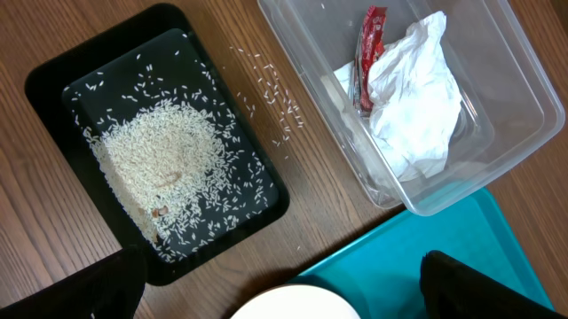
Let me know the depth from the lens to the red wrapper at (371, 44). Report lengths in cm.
34.1 cm
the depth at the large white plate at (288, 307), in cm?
34.6 cm
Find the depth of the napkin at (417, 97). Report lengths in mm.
326 mm
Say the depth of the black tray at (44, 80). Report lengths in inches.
12.5 in
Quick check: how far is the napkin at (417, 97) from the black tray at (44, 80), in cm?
42.0 cm
